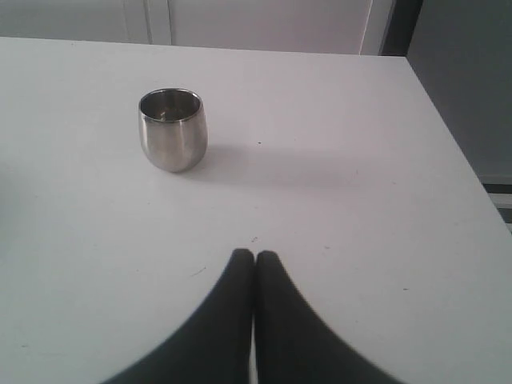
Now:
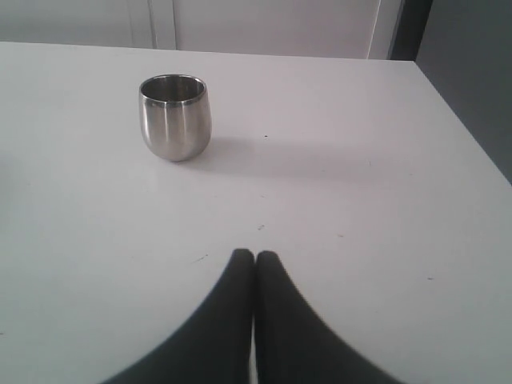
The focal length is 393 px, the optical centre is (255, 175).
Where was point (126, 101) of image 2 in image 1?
[125, 105]
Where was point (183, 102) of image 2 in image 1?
[181, 120]
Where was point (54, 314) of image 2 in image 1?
[70, 326]
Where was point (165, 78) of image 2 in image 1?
[162, 92]
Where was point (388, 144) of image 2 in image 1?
[376, 150]
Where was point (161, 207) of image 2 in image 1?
[162, 219]
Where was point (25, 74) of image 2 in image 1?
[25, 75]
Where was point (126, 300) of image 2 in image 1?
[133, 312]
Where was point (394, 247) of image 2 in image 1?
[375, 258]
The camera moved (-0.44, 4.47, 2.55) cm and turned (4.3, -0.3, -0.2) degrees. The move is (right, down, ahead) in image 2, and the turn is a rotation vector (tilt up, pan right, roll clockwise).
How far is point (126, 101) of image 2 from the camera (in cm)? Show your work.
Match in image 1: (125, 105)
Lens distortion: small
Without the rotation = (125, 105) rotated by (-4.3, 0.3, 0.2) degrees = (129, 135)
Parallax in y = 135 - 101 = 34 px
Pixels from centre = 135 - 175 = -40 px
Depth = (focal length × move down - pixels from centre × move ahead) / parallax = (393 × 4.47 - (-40) × 2.55) / 34 = (1756.71 - (-102)) / 34 = 1858.71 / 34 = 54.7 cm
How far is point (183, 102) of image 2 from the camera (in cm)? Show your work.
Match in image 1: (181, 120)
Lens distortion: small
Without the rotation = (181, 120) rotated by (-4.3, 0.3, 0.2) degrees = (184, 150)
Parallax in y = 150 - 102 = 48 px
Pixels from centre = 150 - 175 = -25 px
Depth = (focal length × move down - pixels from centre × move ahead) / parallax = (393 × 4.47 - (-25) × 2.55) / 48 = (1756.71 - (-63.75)) / 48 = 1820.46 / 48 = 37.9 cm
